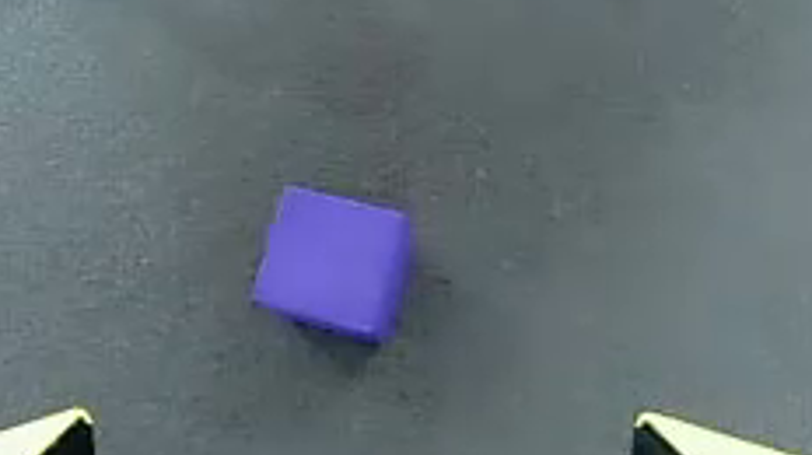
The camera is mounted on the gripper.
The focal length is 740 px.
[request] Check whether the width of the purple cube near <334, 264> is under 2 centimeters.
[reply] No
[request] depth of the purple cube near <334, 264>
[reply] About 17.3 centimeters
